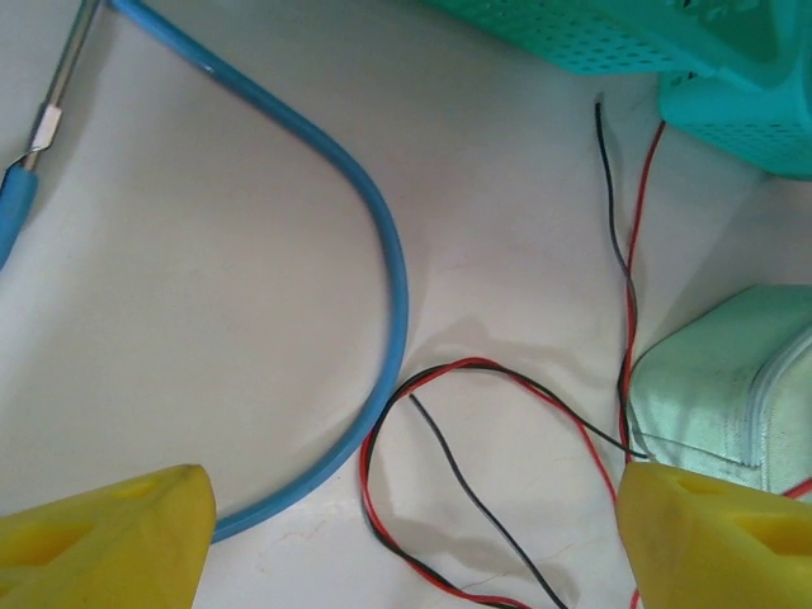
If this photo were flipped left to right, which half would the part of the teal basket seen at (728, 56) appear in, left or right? left
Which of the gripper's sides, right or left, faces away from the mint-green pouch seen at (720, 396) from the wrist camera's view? left
